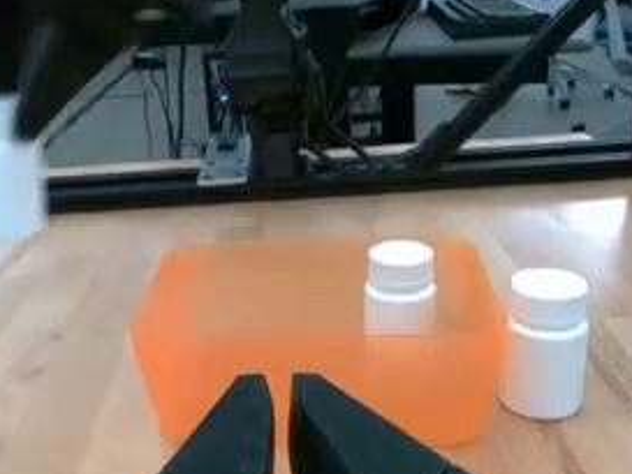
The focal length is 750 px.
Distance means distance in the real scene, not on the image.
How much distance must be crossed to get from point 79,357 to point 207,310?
0.093 m

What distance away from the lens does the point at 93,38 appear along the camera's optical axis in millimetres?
355

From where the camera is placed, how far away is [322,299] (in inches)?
18.56

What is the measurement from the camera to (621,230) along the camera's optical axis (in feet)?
2.108

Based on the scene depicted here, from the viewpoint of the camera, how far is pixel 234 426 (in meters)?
0.085

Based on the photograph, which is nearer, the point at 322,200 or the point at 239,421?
the point at 239,421

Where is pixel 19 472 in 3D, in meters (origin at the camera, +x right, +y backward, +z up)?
(-0.152, -0.364, -0.122)

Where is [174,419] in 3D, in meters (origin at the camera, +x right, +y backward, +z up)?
(-0.070, -0.360, -0.090)

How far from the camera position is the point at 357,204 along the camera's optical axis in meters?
0.728

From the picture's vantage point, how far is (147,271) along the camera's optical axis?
23.69 inches

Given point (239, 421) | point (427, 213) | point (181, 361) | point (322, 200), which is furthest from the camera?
point (322, 200)

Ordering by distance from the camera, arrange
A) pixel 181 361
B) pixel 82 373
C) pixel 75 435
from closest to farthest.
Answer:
pixel 181 361, pixel 75 435, pixel 82 373

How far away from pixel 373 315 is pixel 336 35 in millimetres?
870

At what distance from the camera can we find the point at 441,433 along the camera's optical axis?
1.234ft

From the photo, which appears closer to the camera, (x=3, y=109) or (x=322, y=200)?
(x=3, y=109)

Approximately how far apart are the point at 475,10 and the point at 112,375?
1.061 meters

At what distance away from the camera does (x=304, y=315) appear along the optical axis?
0.469 m

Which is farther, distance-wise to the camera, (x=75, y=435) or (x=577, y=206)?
(x=577, y=206)

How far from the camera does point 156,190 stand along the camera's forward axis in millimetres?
748

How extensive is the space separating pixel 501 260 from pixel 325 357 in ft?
0.943

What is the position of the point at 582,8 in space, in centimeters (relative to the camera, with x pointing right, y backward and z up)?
(22.9, -70.6, 20.0)

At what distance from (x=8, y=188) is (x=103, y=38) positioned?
0.087m

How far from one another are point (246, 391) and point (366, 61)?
1178mm
